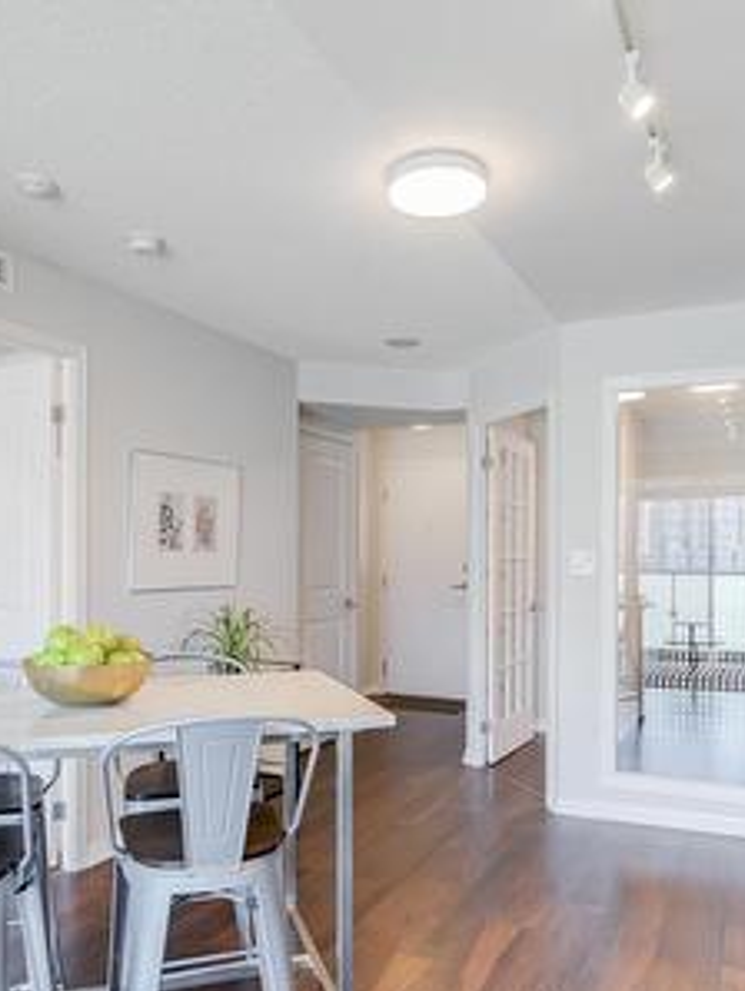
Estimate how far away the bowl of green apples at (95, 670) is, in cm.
195.2
